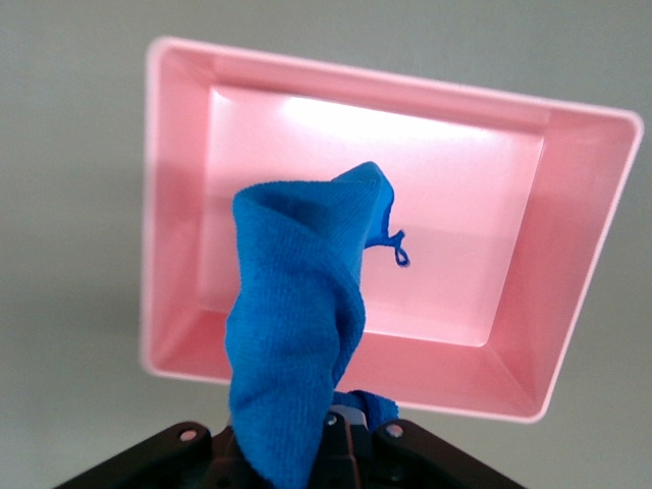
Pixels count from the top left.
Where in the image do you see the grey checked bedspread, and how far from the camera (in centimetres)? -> I don't see any grey checked bedspread in this image.
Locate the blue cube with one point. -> I can't find the blue cube in this picture.
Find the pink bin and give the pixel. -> (x=569, y=256)
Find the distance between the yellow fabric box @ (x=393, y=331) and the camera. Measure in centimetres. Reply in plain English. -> I don't see a yellow fabric box.
